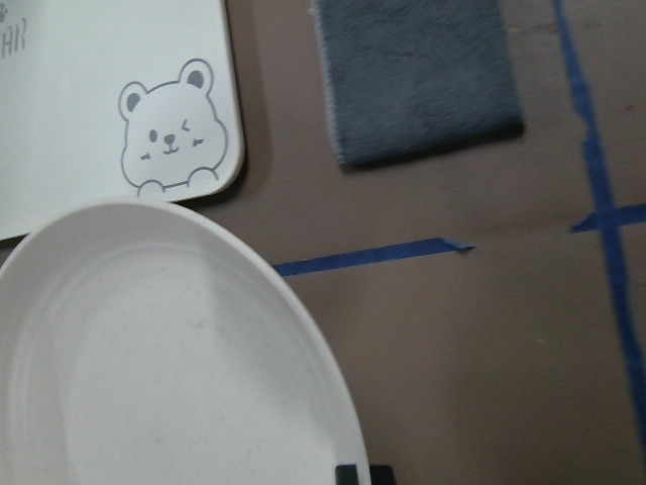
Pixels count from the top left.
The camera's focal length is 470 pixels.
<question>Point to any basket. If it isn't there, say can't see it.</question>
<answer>can't see it</answer>
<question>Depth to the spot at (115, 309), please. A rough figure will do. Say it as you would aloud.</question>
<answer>Eight inches.</answer>
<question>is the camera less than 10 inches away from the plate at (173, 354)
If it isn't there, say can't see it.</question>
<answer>Yep.</answer>
